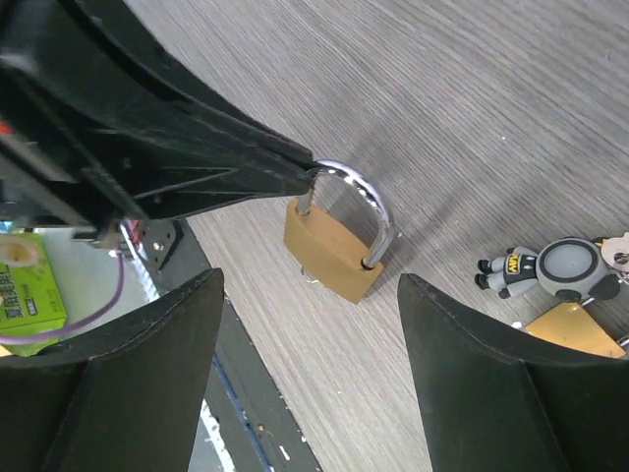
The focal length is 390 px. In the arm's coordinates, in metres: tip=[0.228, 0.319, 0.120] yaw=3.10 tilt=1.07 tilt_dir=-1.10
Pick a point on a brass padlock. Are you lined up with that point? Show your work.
Brass padlock: at (330, 253)
Where the gripper would land if lowered vertically: (425, 267)
Offset right in the picture ≈ -0.037 m
Offset up in the picture ≈ 0.008 m
Picture right, in the arm's axes = (cos(yaw), sin(yaw)) = (cos(3.10), sin(3.10)) = (-0.999, 0.042)
Picture up, in the arm's axes = (-sin(yaw), cos(yaw)) = (-0.042, -0.999)
Move = offset right · picture right + offset up · picture up = -0.037 · (-0.999, 0.042) + 0.008 · (-0.042, -0.999) = (0.037, -0.010) m
Goal = tip + move = (0.228, 0.319) + (0.037, -0.010) = (0.265, 0.309) m
Distance to move = √(0.037² + (-0.010)²) = 0.038 m
Lined up (within 0.02 m)? 0.038 ≥ 0.02, so no
